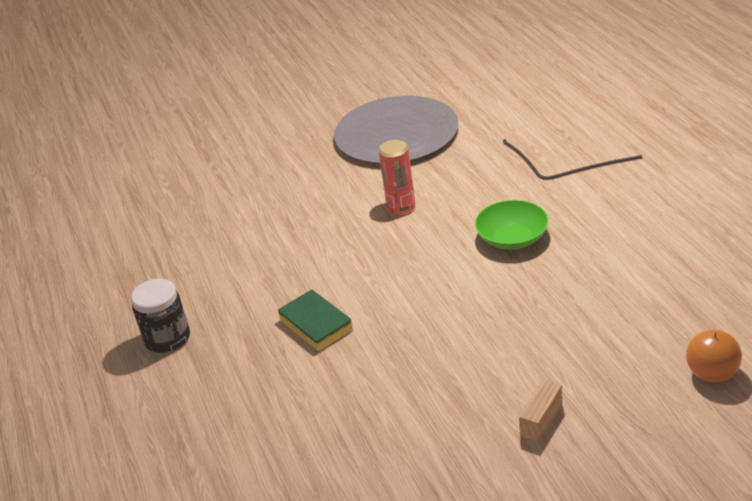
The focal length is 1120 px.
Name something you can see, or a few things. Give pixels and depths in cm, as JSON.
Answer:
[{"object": "sponge", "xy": [315, 319], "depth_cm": 179.0}, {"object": "jar", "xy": [160, 315], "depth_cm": 175.7}]

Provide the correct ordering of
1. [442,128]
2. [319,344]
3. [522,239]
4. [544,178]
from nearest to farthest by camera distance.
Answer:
[319,344], [522,239], [544,178], [442,128]

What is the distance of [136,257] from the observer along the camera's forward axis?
2.028 m

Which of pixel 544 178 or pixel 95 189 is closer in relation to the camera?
pixel 544 178

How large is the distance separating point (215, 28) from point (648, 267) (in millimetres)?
1367

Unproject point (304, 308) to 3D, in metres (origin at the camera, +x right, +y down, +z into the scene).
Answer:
(-0.117, 0.094, 1.817)

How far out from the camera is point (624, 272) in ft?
5.979

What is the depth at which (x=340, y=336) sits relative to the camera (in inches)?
70.10

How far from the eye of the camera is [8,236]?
7.005 feet

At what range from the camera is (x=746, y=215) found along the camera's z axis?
6.232 ft

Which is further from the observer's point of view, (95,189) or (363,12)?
(363,12)

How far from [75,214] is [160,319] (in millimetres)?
505

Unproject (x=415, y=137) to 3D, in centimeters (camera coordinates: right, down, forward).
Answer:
(7.9, -22.5, 222.1)

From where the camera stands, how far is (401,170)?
196.3 cm

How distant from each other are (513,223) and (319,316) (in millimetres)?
399

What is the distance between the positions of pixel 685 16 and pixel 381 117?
746mm

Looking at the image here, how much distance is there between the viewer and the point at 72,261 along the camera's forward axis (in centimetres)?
204.4

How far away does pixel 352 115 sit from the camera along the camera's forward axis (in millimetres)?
2298
